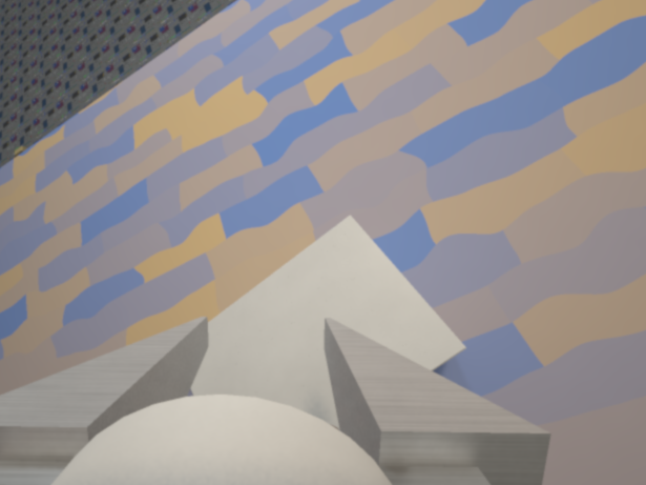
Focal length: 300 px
* **forward gripper travel left to the box @ (291, 324) (m):** 0.08
* **pixel (550, 139) offset from gripper (L/R) (m; count right as positive):** +0.24
* **the box @ (291, 324) lateral side vs the fingertips:** right
* **L/R of pixel (522, 114) w.r.t. gripper:** right
* **tool-frame planar gripper move to pixel (590, 18) (m; use signs: + is right and up):** +0.29, +0.23
* **pixel (590, 18) forward distance from tips along the gripper's axis (m):** 0.18
